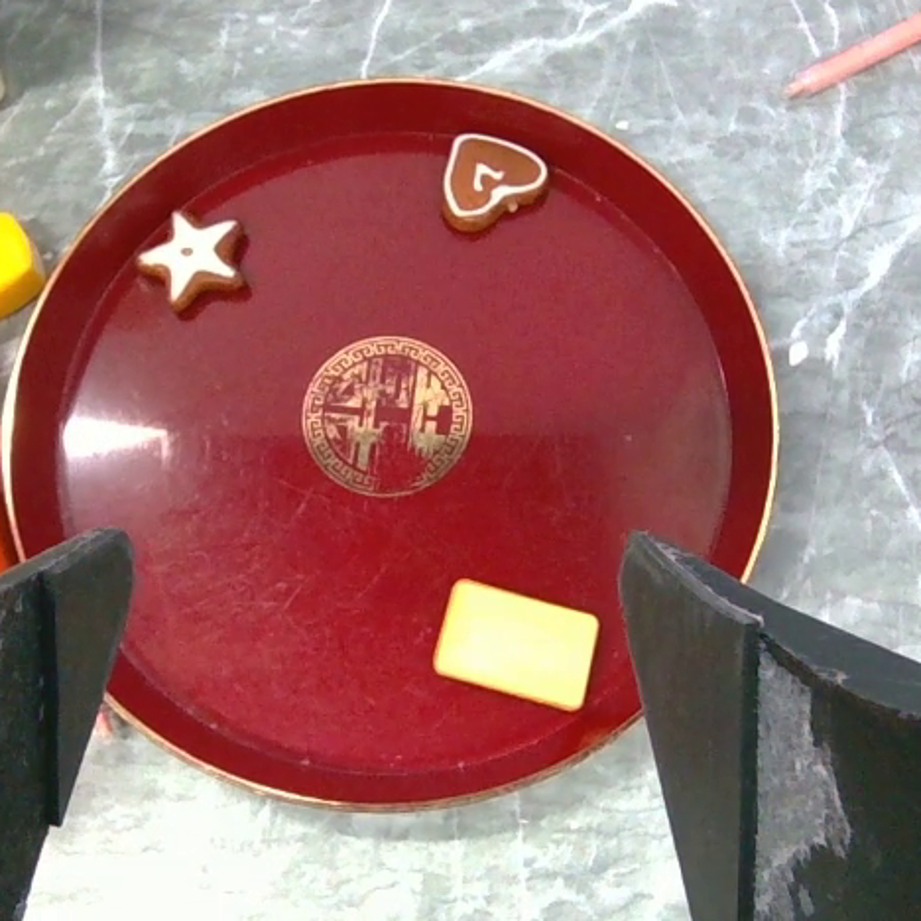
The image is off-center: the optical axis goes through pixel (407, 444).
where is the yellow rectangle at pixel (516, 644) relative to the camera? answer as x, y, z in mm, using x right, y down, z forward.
(40, 73, 314)
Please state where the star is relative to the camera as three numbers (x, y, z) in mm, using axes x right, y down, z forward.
(-96, -79, 370)
